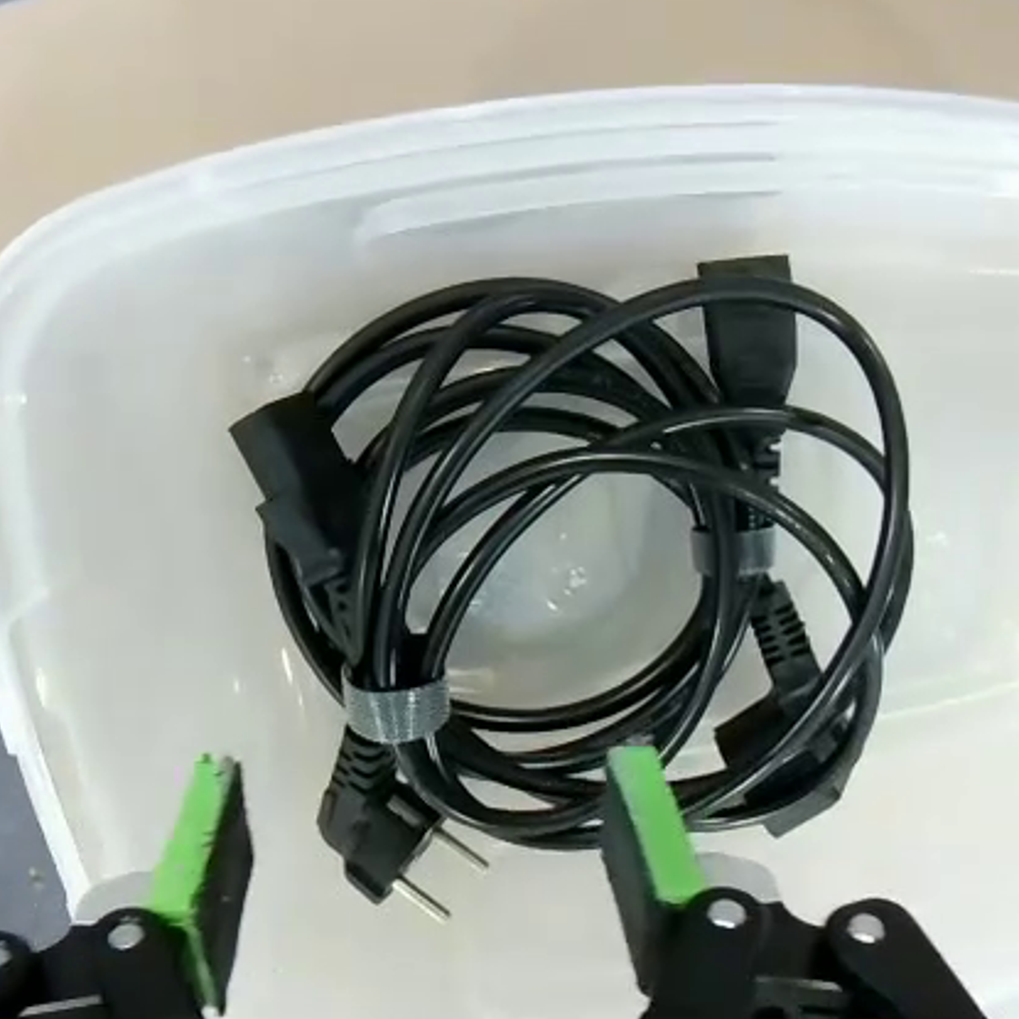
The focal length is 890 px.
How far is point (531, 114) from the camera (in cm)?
11.1
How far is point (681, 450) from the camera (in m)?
0.20
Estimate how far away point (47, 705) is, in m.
0.15
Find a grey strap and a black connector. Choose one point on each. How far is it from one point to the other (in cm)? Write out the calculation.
Grey strap: at (384, 715), depth ≈ 19.2 cm
Black connector: at (313, 511), depth ≈ 19.4 cm
Gap across the image ≈ 4.7 cm
Depth gap = 19.4 - 19.2 = 0.2 cm
Distance = √(gap across the image² + depth gap²) = √(4.7² + 0.2²) = 4.7 cm
